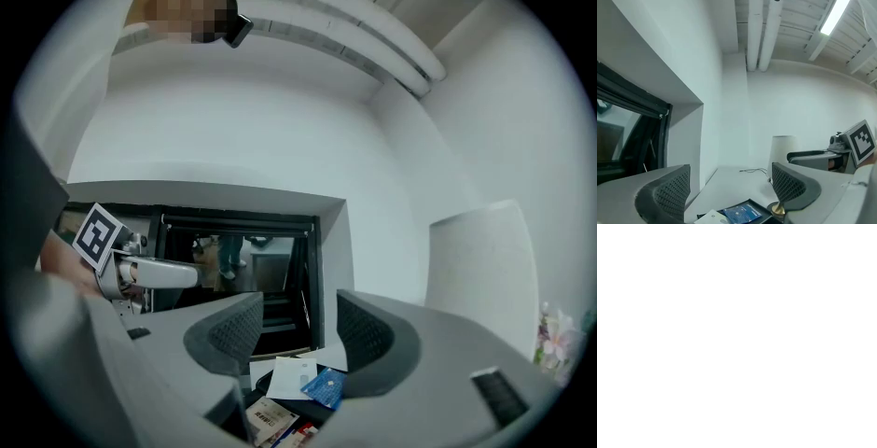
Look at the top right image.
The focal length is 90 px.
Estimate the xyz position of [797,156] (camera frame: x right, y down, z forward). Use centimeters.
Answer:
(16.6, 11.7, 21.0)

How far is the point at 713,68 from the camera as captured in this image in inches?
34.70

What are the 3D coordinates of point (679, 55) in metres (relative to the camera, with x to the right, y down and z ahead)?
(-0.245, -0.257, 0.324)

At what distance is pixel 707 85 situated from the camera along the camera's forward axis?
27.88 inches

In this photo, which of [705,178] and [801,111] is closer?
[705,178]

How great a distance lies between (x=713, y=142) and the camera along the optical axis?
2.741ft

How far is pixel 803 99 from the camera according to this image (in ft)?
4.798

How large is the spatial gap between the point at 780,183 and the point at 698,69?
0.634 meters

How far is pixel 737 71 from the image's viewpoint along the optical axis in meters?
1.430

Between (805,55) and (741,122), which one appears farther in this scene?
(805,55)

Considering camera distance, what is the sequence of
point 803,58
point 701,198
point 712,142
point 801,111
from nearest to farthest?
1. point 701,198
2. point 712,142
3. point 801,111
4. point 803,58

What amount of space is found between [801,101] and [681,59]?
1.770 meters

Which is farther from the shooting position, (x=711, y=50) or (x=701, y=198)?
(x=711, y=50)

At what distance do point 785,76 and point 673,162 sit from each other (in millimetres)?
2028

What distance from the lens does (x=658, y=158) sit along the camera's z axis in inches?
17.43

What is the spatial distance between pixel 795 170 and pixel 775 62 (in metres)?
2.014

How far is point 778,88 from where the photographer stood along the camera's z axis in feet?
4.990

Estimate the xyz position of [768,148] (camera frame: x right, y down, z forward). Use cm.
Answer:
(46.5, 52.5, 125.0)

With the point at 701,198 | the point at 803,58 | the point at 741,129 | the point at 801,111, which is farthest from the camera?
the point at 803,58

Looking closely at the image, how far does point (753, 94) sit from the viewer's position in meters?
1.494

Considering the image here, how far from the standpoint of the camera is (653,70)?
26.0 centimetres

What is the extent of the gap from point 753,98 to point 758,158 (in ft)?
2.993

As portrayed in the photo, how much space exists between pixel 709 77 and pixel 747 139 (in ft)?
2.770
